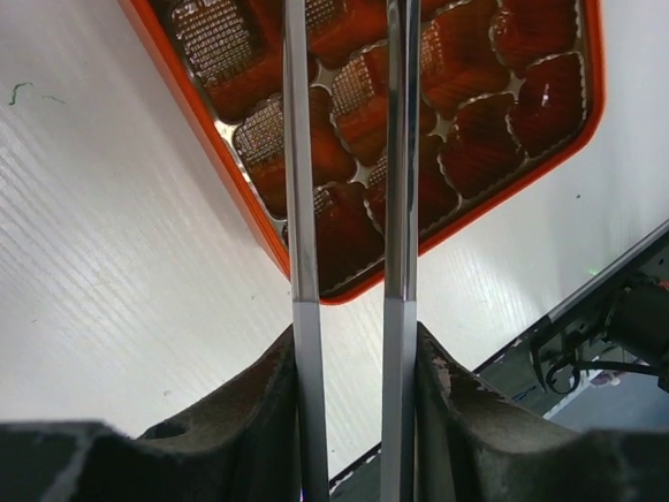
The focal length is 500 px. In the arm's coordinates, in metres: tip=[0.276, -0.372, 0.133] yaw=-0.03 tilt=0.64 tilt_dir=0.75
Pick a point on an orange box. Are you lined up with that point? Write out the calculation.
Orange box: pixel (509, 45)
Where the gripper would land if lowered vertically: (281, 251)
Offset right in the image ≈ 0.125 m
Offset up in the image ≈ 0.075 m
Image right, in the arm's axes = (cos(yaw), sin(yaw)) = (cos(-0.03), sin(-0.03)) = (1.000, -0.030)
Image up, in the arm's axes = (-sin(yaw), cos(yaw)) = (0.030, 1.000)
Move = offset right * image right + offset up * image up = 0.125 * (1.000, -0.030) + 0.075 * (0.030, 1.000) = (0.127, 0.071) m
Target = tip + move = (0.276, -0.372) + (0.127, 0.071) = (0.403, -0.301) m
Length of the move = sqrt(0.127^2 + 0.071^2) = 0.145 m
Lined up (within 0.02 m)? 0.145 >= 0.02, so no
